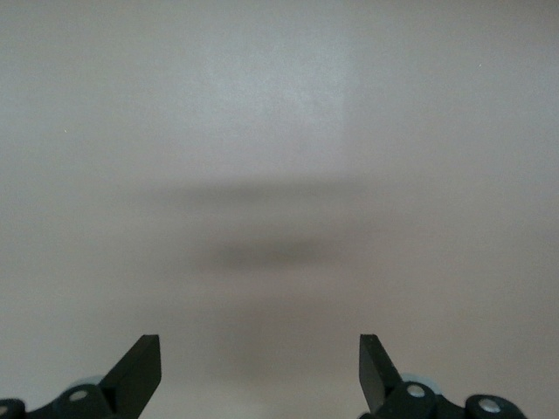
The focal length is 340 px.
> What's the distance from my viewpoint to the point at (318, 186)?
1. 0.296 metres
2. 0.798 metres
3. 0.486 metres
3
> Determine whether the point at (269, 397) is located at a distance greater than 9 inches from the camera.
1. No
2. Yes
2
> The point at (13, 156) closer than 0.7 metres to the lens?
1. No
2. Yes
2
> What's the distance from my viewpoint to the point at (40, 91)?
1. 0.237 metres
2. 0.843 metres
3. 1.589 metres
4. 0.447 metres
4
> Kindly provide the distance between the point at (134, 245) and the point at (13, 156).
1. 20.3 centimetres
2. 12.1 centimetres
1
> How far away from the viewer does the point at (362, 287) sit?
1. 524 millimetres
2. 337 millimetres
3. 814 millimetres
1
